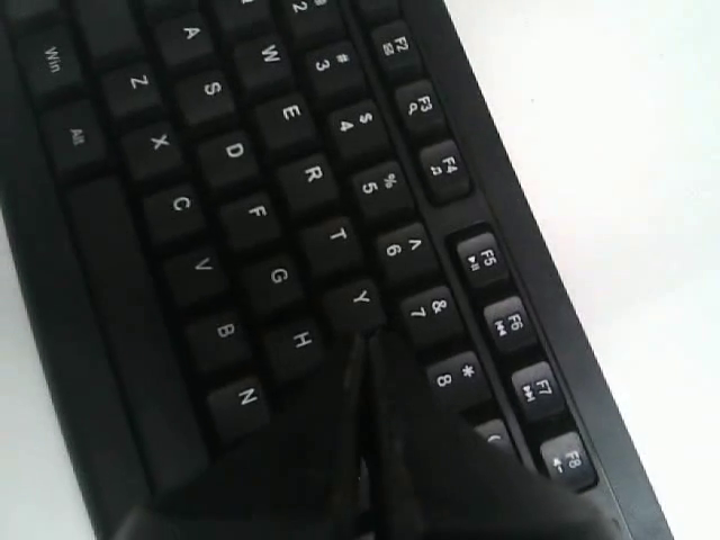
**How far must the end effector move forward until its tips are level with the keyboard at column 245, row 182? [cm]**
About 6 cm.

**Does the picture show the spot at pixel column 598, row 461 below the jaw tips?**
Yes.

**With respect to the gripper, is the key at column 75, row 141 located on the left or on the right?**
Left.

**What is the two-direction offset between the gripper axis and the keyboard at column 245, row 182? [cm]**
Left 3 cm, then up 4 cm.

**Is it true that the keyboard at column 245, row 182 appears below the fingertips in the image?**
No.

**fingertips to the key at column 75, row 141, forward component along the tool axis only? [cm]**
About 6 cm.

